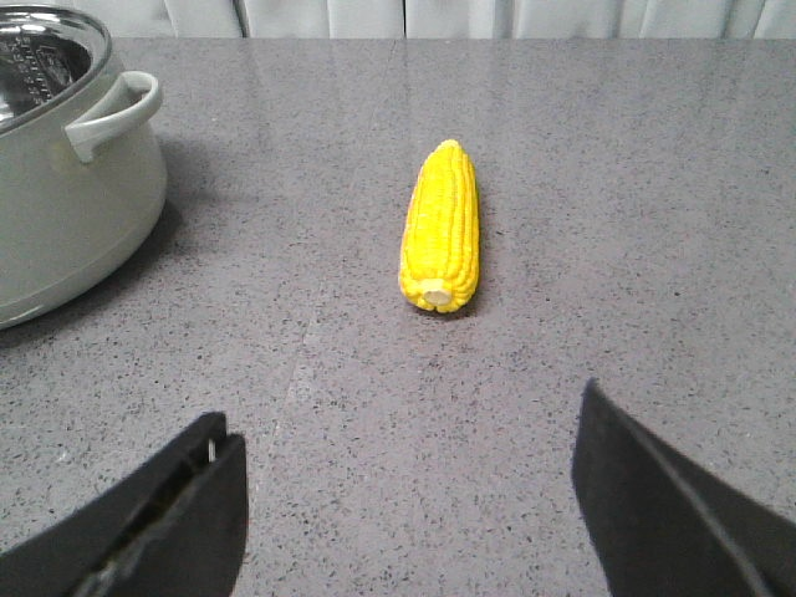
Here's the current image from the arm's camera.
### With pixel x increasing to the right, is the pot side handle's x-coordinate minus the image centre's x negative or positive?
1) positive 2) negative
2

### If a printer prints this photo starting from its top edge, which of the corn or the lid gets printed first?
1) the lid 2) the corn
1

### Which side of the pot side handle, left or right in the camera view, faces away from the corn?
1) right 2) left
2

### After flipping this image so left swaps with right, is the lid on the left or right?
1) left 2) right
2

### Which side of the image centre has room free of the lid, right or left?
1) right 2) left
1

